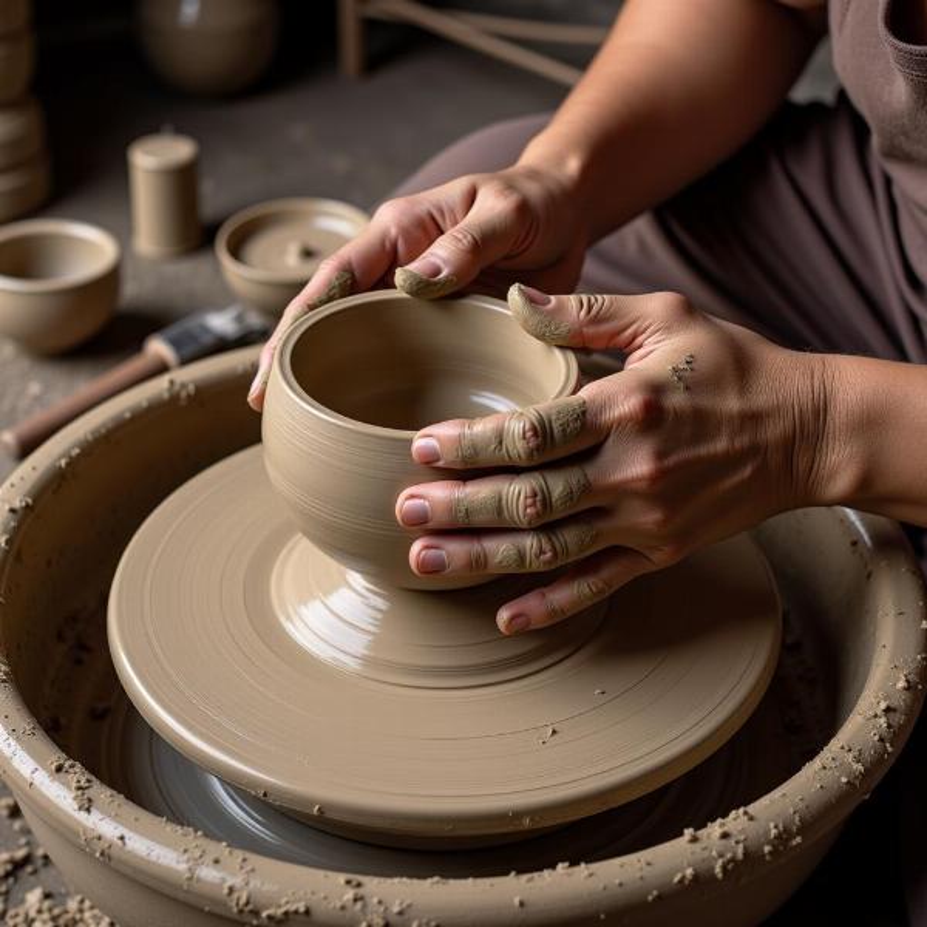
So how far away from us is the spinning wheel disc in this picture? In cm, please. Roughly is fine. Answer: 82 cm
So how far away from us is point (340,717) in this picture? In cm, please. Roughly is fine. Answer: 80 cm
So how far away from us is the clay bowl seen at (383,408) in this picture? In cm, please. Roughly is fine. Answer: 89 cm
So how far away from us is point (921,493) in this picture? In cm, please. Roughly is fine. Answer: 83 cm
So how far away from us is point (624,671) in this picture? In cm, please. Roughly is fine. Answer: 82 cm
